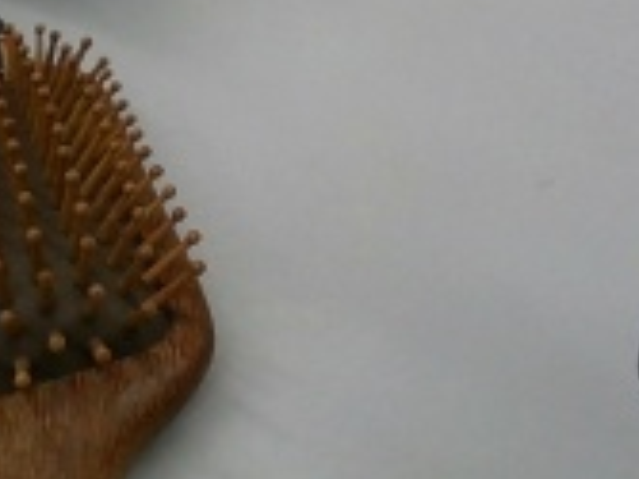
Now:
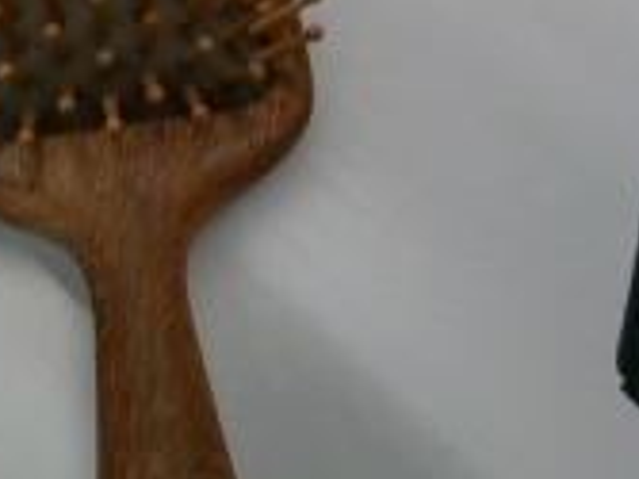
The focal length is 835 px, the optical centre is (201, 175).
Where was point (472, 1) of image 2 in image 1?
[349, 230]
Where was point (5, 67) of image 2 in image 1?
out of view
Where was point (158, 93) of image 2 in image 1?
[60, 341]
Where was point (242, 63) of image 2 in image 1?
[138, 305]
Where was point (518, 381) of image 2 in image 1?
out of view
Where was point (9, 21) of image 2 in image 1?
out of view
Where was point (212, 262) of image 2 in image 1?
out of view
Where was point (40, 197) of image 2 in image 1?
out of view
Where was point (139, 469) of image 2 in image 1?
out of view
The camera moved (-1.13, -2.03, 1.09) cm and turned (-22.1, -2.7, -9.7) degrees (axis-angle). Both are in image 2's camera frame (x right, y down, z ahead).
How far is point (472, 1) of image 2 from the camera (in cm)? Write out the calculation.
In image 1: (349, 230)
Lens distortion: small
Corrected for the turn = (349, 230) rotated by (22.1, 2.7, 9.7) degrees = (414, -71)
Shift in y = -71 - 1 = -72 px
Pixels from centre = -71 - 175 = -246 px
Depth = (focal length * move down - pixels from centre * move ahead) / shift = (835 * (-2.03) - (-246) * 1.09) / (-72) = (-1695.05 - (-268.14)) / (-72) = -1426.91 / (-72) = 19.8 cm
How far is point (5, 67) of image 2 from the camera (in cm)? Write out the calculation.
In image 1: out of view, so can't triangulate
Depth by eye: about 16.6 cm
